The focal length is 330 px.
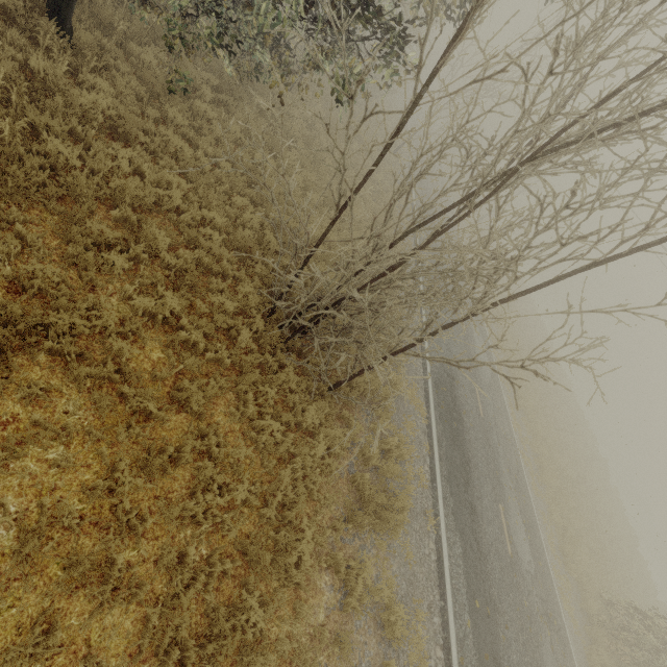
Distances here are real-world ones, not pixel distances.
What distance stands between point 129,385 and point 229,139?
8202 millimetres

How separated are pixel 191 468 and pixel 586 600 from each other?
17.5 metres

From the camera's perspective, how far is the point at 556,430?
885 inches

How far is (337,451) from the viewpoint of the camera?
7348 mm

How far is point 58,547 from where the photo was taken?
4047mm

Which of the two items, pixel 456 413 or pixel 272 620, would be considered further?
pixel 456 413

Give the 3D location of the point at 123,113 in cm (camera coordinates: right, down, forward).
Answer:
(-458, -480, 727)

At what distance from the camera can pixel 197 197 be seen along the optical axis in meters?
8.12

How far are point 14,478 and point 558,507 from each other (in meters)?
20.6

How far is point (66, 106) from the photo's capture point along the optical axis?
259 inches

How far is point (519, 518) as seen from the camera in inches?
486

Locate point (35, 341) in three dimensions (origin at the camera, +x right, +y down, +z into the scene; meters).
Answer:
(-4.27, 0.11, 4.79)

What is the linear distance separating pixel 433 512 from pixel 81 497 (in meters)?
8.20

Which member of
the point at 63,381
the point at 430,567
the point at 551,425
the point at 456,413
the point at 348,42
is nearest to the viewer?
the point at 63,381

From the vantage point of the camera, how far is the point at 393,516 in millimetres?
7293

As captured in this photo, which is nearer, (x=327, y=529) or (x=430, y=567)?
(x=327, y=529)

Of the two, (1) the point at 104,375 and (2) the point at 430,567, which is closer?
(1) the point at 104,375

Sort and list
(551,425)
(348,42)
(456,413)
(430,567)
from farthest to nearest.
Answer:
(551,425) > (456,413) > (430,567) > (348,42)

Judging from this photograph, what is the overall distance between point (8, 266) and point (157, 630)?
17.9 ft

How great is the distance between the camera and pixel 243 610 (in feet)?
16.1

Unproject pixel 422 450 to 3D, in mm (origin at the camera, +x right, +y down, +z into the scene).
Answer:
(2730, 3593, 10219)

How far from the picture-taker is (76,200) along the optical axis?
5.81 meters

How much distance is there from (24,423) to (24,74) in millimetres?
6543
